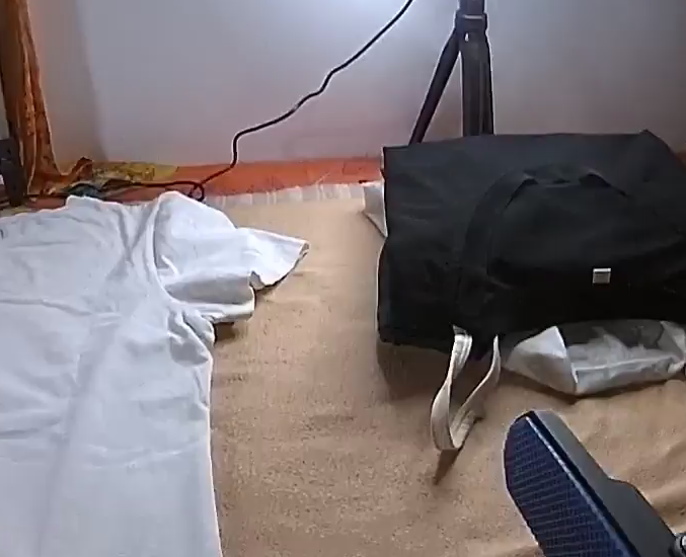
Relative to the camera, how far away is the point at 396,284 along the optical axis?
384 mm

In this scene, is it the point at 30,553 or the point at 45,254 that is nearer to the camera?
the point at 30,553

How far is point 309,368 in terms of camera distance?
0.389m

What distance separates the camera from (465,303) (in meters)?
0.370

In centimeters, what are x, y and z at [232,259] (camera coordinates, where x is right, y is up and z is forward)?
(-8.4, 1.4, 47.4)

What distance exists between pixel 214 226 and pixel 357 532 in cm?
29.4

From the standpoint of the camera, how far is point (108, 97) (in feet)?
1.930

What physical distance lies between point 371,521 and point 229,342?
0.161m

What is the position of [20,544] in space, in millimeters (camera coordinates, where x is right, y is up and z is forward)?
(-153, -136, 259)

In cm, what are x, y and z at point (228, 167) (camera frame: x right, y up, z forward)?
(-11.3, 11.1, 61.0)

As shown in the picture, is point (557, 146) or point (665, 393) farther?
point (557, 146)

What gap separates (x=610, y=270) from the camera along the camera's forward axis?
1.279 ft

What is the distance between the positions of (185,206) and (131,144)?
16.1 centimetres

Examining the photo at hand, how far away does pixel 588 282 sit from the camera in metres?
0.391

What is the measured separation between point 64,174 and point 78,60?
12.1 cm

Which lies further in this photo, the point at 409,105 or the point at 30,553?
the point at 409,105

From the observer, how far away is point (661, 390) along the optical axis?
371 millimetres

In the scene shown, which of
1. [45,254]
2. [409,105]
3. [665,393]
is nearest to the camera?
[665,393]

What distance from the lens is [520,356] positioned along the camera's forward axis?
0.376 m

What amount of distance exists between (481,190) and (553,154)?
93mm

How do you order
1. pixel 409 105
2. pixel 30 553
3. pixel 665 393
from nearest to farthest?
pixel 30 553 < pixel 665 393 < pixel 409 105

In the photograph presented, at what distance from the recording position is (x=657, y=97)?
67.4 cm

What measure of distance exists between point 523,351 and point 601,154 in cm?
20.3
